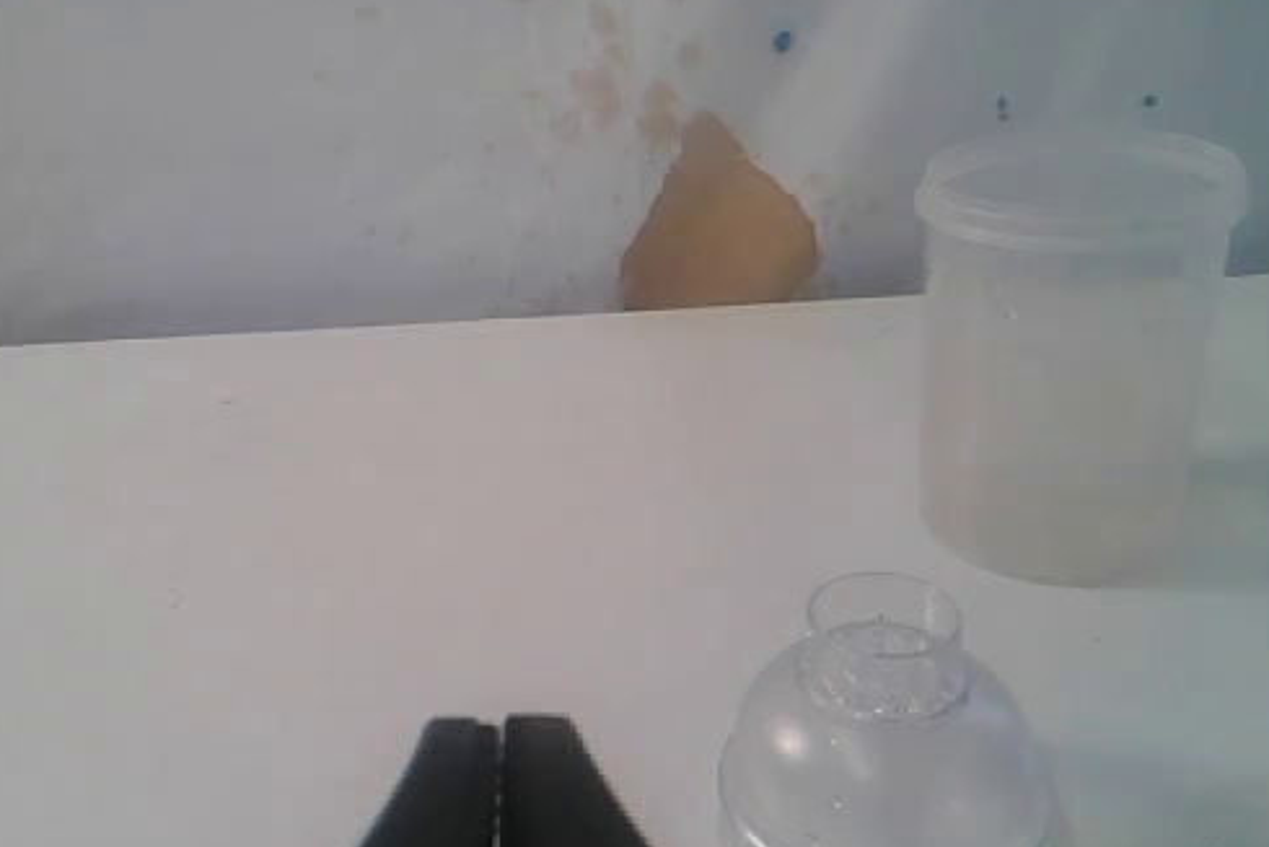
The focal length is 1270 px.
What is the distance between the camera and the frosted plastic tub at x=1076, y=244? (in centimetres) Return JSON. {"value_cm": 39.8}
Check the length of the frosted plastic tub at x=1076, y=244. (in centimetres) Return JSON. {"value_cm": 15.8}
